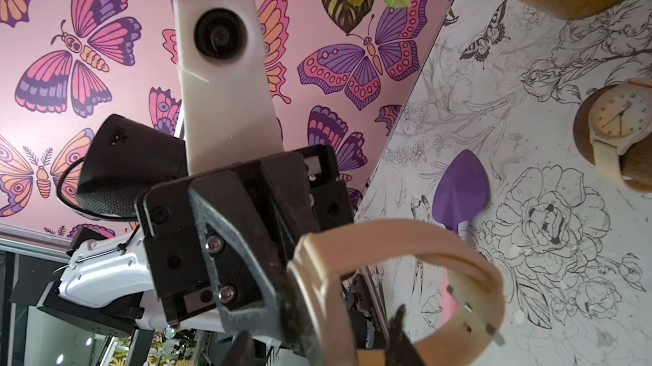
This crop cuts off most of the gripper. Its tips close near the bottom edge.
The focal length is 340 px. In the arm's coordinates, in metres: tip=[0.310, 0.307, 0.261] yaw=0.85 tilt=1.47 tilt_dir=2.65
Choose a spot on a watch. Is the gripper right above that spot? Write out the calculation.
Watch: at (627, 108)
Where the gripper would land: (319, 350)
Error right in the image: about 0.065 m
Error up in the image: about 0.121 m
Image right, in the arm's axes = (cos(yaw), sin(yaw)) = (cos(0.85), sin(0.85)) = (0.660, 0.751)
Image up, in the arm's axes = (-sin(yaw), cos(yaw)) = (-0.751, 0.660)
Move = error right * image right + error up * image up = 0.065 * (0.660, 0.751) + 0.121 * (-0.751, 0.660) = (-0.048, 0.129) m
New position = tip + move = (0.310, 0.307) + (-0.048, 0.129) = (0.262, 0.436) m
Length of the move = sqrt((-0.048)^2 + 0.129^2) = 0.138 m
Lined up (within 0.02 m)? 0.138 >= 0.02, so no
